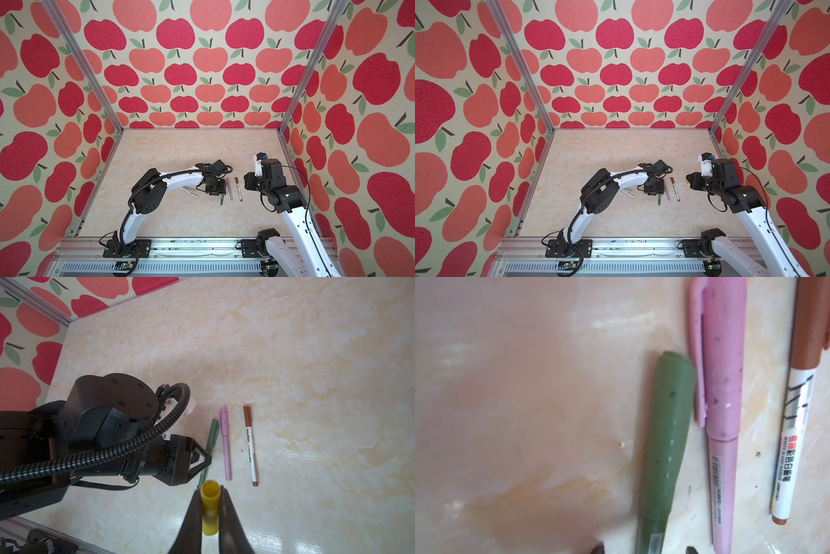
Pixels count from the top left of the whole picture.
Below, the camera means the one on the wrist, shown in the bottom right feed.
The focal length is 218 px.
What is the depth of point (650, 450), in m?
0.08
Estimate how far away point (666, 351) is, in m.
0.07
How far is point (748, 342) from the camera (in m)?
0.09
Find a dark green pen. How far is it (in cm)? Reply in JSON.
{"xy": [669, 444], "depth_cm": 7.7}
